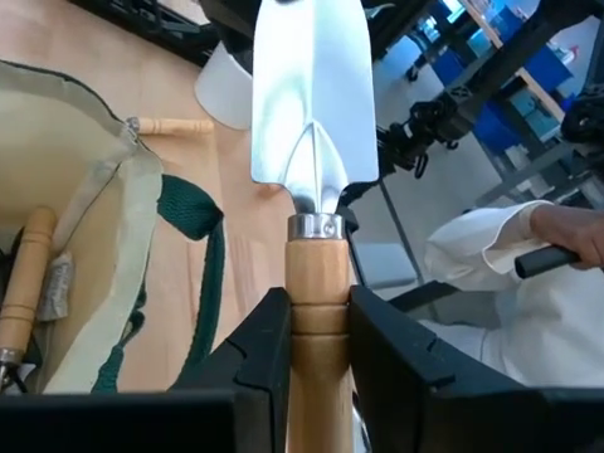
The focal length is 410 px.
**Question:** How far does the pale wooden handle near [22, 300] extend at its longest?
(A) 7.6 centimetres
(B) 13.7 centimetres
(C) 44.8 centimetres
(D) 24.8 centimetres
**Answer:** (A) 7.6 centimetres

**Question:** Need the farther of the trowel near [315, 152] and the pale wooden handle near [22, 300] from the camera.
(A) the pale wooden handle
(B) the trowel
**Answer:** (A) the pale wooden handle

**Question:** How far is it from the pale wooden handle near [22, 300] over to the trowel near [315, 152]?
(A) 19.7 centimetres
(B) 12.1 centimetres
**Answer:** (A) 19.7 centimetres

